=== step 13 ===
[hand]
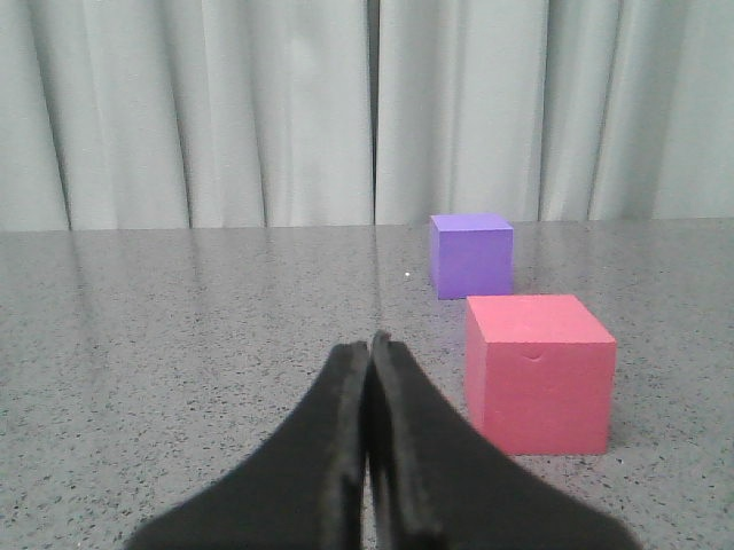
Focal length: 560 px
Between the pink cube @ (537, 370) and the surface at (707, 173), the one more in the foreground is the pink cube @ (537, 370).
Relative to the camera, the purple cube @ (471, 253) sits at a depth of 46 centimeters.
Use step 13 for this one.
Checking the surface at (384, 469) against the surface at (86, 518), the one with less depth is the surface at (384, 469).
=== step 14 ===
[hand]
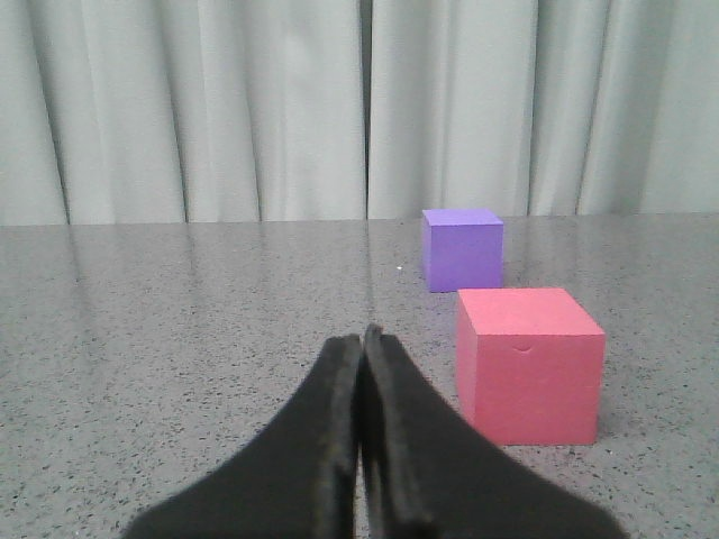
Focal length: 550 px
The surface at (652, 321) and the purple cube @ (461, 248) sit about 15 centimeters from each other.
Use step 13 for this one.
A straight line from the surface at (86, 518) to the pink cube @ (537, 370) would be 21 centimeters long.
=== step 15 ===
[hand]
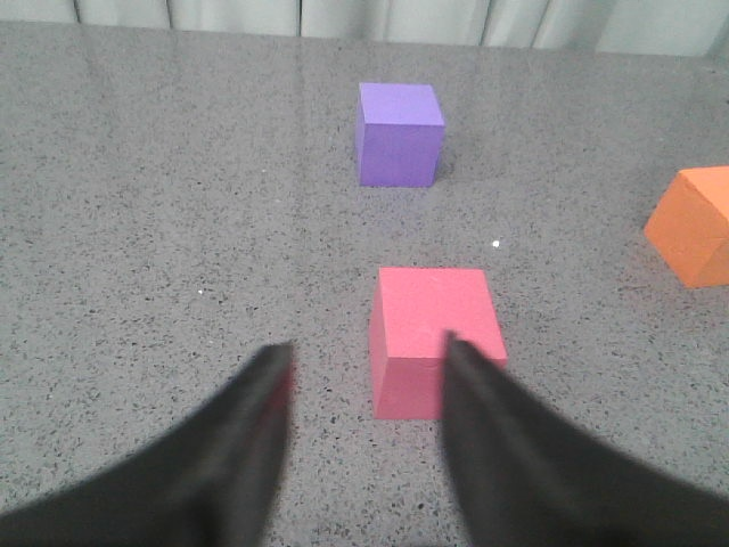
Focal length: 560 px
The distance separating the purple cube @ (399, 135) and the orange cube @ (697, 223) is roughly 22 centimeters.
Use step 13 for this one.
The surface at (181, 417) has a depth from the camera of 32 centimeters.
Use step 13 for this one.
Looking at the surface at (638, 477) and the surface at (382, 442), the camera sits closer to the surface at (382, 442).
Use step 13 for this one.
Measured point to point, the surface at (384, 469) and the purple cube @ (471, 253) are 38 centimeters apart.
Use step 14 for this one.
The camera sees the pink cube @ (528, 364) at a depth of 26 centimeters.
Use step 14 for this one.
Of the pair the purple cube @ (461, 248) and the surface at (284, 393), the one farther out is the purple cube @ (461, 248).
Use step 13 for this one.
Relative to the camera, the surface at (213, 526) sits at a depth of 6 centimeters.
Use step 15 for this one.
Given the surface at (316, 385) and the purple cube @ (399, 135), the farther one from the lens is the purple cube @ (399, 135).
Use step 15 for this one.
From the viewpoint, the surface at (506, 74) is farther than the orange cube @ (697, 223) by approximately 23 centimeters.
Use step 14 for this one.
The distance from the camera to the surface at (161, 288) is 51 centimeters.
